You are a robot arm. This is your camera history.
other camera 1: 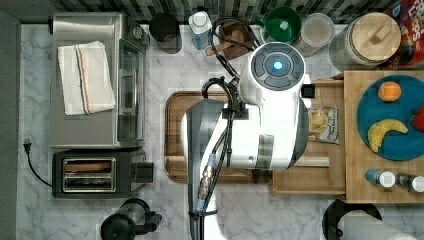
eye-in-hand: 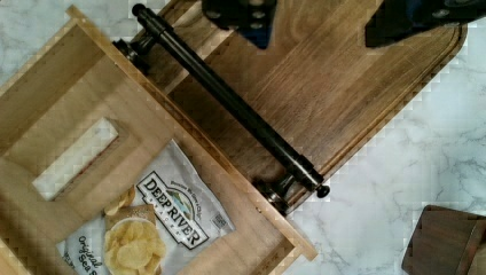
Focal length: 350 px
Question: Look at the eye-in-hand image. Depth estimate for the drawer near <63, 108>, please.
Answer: It's about 45.5 cm away.

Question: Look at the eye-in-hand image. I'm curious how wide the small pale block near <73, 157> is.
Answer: Somewhere near 2.9 cm.

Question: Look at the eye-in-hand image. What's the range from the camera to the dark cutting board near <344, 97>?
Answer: The depth is 45.1 cm.

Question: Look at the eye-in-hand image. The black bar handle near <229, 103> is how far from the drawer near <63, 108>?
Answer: It comes to 22.6 cm.

